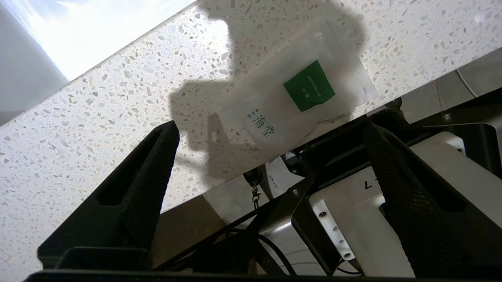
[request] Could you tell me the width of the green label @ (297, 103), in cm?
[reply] Roughly 2.9 cm
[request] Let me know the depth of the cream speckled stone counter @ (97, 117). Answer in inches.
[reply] Roughly 7.8 in
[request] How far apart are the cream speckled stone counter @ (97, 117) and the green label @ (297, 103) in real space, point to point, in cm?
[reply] Roughly 15.7 cm
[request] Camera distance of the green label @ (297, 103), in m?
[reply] Roughly 0.194 m
